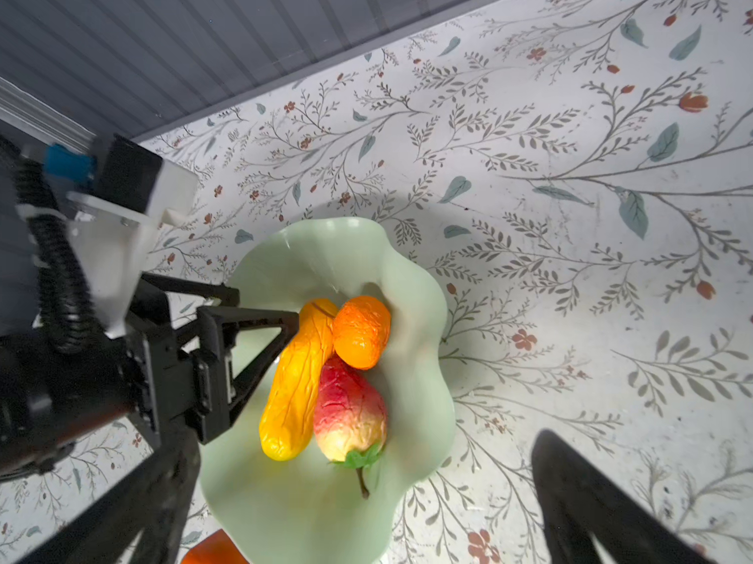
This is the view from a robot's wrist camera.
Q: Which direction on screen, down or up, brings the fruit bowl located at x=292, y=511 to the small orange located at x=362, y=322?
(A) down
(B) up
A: B
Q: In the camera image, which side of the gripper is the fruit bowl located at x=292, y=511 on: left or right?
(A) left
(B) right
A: A
